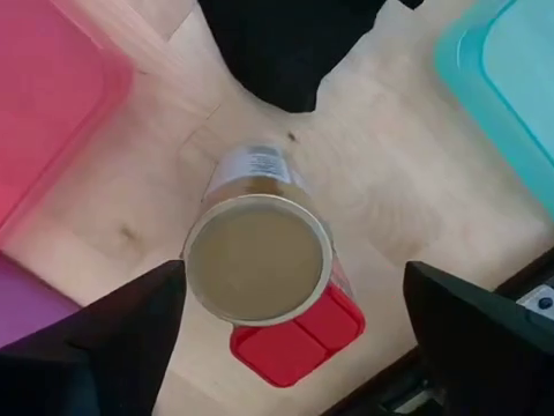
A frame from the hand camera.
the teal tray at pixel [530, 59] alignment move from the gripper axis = right: 15.3 cm, up: 6.2 cm
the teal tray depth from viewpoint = 22.3 cm
